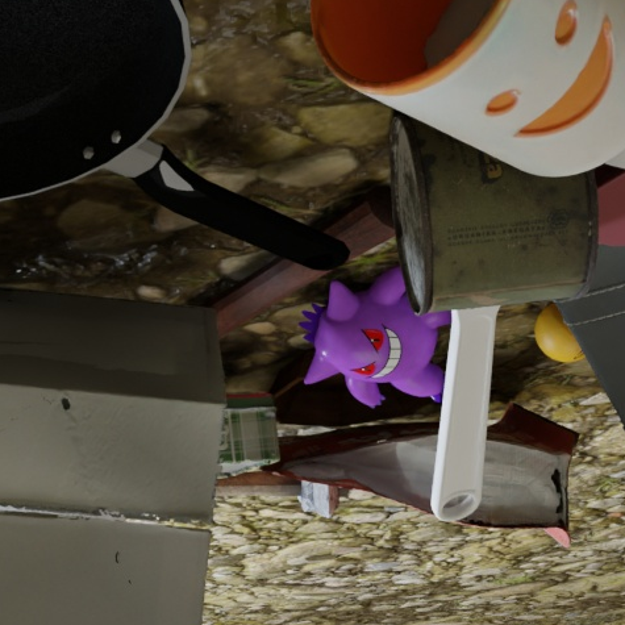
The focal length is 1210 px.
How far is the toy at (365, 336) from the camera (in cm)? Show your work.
Opposite edges: (299, 324), (450, 323)
True size ≈ 9.0 cm
Apparent size = √((450 − 299)² + (324 − 323)²) = 151 px
Distance from the camera = focal length × true size ÷ apparent size = 1210 × 9.0 ÷ 151 = 72.1 cm
